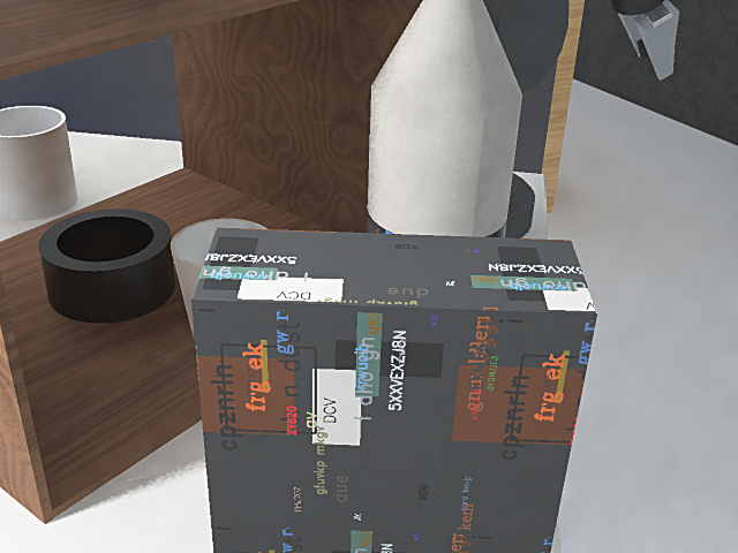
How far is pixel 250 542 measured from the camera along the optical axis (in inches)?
16.71

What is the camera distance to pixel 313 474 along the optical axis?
0.40m

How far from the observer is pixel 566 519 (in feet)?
5.55

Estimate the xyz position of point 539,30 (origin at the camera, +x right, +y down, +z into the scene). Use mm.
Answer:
(143, -207, 754)

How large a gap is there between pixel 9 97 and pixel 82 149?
33.7 centimetres

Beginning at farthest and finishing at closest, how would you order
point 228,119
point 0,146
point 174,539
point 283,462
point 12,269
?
point 228,119 > point 0,146 > point 12,269 > point 174,539 > point 283,462

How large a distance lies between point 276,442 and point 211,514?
0.06 m

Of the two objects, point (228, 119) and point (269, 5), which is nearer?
point (269, 5)

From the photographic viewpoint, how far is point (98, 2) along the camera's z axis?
507 mm

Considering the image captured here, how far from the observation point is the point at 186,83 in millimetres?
896

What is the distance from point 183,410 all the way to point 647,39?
62.7cm

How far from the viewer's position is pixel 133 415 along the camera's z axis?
2.006 feet

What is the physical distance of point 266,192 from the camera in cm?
88.4

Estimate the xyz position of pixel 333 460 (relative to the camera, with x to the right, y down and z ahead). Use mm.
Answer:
(-16, 81, 396)

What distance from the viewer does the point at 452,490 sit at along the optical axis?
404mm

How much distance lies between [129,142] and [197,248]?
403 mm

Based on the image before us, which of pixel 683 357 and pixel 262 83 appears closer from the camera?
pixel 262 83
